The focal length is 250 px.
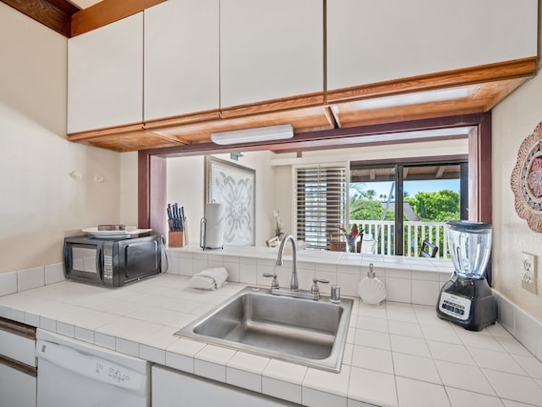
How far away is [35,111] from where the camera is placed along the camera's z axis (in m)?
1.42

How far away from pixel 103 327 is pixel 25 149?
109cm

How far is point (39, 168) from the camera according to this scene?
1431 millimetres

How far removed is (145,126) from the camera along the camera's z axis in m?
1.35

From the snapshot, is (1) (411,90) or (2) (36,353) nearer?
(1) (411,90)

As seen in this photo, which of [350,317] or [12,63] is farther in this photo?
[12,63]

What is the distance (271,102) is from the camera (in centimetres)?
105

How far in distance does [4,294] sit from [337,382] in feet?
5.45

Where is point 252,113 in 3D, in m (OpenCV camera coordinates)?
(-0.08, -0.40, 1.10)

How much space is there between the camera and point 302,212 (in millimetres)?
4312

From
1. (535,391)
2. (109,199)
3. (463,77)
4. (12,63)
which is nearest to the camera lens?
(535,391)

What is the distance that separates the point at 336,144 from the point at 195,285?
1.12 meters

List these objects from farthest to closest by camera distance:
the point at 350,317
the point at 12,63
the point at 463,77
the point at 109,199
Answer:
the point at 109,199
the point at 12,63
the point at 350,317
the point at 463,77

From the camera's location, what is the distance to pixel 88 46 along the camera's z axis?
1497mm

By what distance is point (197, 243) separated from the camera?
1960mm

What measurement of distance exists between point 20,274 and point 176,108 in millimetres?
1210

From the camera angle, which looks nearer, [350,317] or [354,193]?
[350,317]

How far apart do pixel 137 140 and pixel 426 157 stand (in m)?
3.62

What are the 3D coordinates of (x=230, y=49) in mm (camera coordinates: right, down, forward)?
(-184, -706, 1132)

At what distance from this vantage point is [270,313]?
130 cm

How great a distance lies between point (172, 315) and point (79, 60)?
1579 millimetres

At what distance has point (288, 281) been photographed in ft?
4.53

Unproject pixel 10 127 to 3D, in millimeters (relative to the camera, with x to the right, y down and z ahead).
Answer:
(-1318, -388, 1317)
